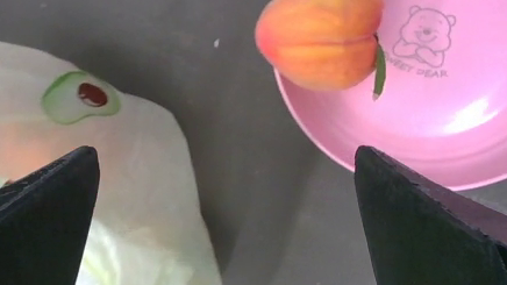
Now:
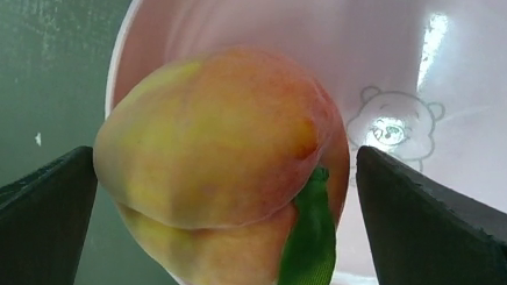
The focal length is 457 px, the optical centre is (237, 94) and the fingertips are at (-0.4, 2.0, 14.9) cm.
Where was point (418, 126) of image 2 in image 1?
[441, 29]
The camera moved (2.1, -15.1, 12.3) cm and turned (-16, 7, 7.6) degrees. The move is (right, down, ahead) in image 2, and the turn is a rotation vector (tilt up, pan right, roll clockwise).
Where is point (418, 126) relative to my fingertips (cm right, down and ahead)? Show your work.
In image 1: (441, 29)
Lens distortion: small
Without the rotation = (441, 29) rotated by (16, -7, -7.6) degrees = (373, -129)
Disparity in y = -129 - 126 = -255 px
Pixels from centre = -129 - 94 = -223 px
Depth = (focal length * move down - pixels from centre * move ahead) / disparity = (457 * (-15.1) - (-223) * 12.3) / (-255) = (-6900.7 - (-2742.9)) / (-255) = -4157.8 / (-255) = 16.3 cm
Right of the camera = (x - centre x) * depth / focal length = (418 - 237) * 16.3 / 457 = 6.5 cm
Down from the camera = (y - centre y) * depth / focal length = (126 - 94) * 16.3 / 457 = 1.1 cm
From the fingertips = (right, down, depth) - fingertips = (6.5, 1.1, 16.3) - (-0.4, 2.0, 14.9) = (6.9, -0.9, 1.4) cm
Is that point where the fingertips would close? no
